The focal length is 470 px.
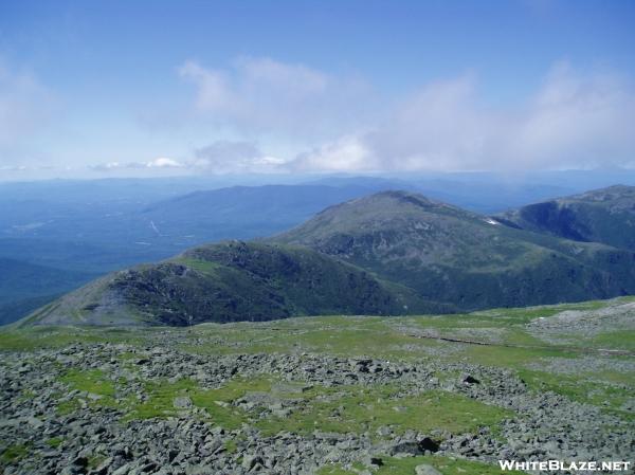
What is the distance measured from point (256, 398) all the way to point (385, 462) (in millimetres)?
15485

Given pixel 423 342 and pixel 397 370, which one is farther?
pixel 423 342

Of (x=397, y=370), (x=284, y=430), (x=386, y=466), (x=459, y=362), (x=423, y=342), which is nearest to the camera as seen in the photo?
(x=386, y=466)

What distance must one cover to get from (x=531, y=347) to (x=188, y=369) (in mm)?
52192

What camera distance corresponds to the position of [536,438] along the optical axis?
3183 cm

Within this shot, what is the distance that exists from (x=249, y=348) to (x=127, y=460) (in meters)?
43.5

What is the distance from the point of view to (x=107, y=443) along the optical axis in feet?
96.9

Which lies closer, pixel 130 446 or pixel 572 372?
pixel 130 446

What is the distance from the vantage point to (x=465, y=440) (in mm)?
32031

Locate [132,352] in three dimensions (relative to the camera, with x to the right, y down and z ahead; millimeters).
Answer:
(-20549, 12836, 52781)

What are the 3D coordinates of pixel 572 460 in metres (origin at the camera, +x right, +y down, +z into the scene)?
(15.09, 13.24, 28.12)

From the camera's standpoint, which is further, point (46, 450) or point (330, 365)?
point (330, 365)

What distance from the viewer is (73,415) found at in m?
34.1

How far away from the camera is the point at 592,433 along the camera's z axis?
34250 millimetres

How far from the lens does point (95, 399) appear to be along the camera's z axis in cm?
3762

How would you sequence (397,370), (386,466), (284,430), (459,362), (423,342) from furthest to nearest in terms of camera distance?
(423,342), (459,362), (397,370), (284,430), (386,466)

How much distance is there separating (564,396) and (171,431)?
1410 inches

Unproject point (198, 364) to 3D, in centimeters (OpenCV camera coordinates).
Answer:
(-1260, 1344, 5019)

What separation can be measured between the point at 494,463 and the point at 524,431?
7.47 metres

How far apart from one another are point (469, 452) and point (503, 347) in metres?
45.5

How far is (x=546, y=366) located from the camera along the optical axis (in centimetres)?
5931

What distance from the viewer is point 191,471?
2625 centimetres

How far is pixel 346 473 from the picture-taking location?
84.6 feet
